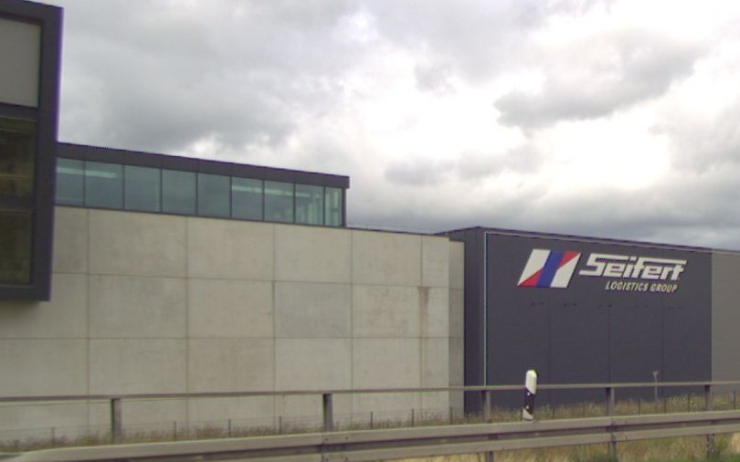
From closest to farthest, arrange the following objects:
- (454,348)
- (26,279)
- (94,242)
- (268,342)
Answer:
(26,279), (94,242), (268,342), (454,348)

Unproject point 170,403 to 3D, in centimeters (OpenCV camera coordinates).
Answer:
(-1323, 1127, 6344)

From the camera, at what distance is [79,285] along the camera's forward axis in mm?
61594

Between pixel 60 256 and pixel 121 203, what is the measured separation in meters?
5.02

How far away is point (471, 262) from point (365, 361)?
13589 millimetres

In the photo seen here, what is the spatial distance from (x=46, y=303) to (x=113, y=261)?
481 centimetres

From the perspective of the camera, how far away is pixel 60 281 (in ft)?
200

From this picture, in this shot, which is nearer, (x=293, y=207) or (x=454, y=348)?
(x=293, y=207)

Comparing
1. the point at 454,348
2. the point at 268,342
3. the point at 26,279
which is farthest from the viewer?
the point at 454,348

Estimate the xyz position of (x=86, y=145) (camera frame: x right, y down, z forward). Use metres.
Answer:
(-19.21, -5.42, 68.25)

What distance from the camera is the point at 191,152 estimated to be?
7167 centimetres

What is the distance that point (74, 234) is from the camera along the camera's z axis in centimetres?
6175

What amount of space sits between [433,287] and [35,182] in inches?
1194

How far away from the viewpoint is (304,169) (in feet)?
249

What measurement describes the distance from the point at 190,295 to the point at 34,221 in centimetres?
1140

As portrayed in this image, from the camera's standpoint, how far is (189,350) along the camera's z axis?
6442 centimetres

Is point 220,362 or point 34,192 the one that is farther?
point 220,362

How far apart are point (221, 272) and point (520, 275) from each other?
26366 mm

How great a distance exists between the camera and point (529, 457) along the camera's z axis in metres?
10.6

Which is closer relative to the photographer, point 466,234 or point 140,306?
point 140,306

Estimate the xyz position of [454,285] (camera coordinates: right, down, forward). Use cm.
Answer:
(731, 443, 7789)

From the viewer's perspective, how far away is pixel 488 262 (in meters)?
76.9

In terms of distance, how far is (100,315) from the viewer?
62.0 metres
